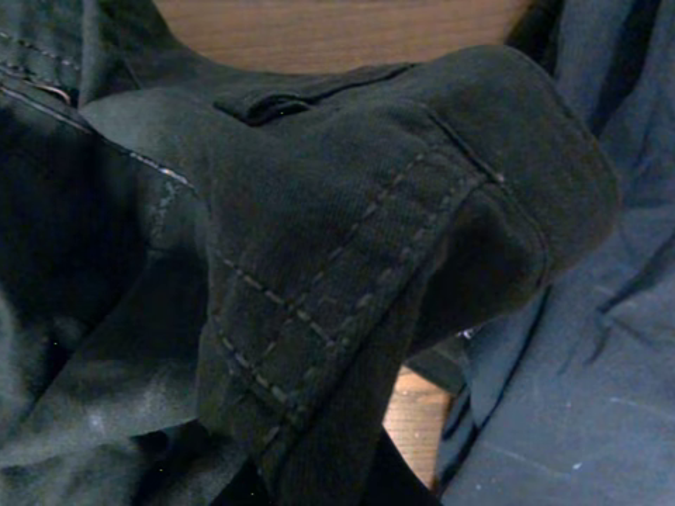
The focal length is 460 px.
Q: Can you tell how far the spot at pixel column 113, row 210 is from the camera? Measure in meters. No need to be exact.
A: About 0.21 m
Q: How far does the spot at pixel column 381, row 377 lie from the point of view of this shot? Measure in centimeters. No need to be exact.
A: About 8 cm
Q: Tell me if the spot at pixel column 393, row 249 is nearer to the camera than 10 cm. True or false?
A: True
